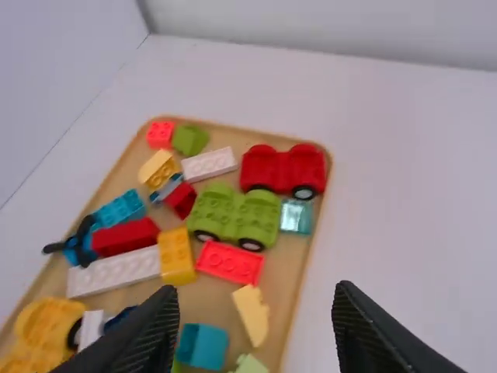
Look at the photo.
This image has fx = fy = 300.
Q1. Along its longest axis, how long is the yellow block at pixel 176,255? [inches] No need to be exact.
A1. 2 inches.

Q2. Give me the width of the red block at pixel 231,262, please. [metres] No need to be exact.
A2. 0.03 metres.

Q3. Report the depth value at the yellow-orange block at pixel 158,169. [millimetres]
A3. 356 millimetres.

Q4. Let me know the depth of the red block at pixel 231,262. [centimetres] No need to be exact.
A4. 30 centimetres.

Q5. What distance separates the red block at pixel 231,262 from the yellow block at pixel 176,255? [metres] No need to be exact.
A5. 0.06 metres.

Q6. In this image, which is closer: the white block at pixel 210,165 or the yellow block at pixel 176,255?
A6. The yellow block.

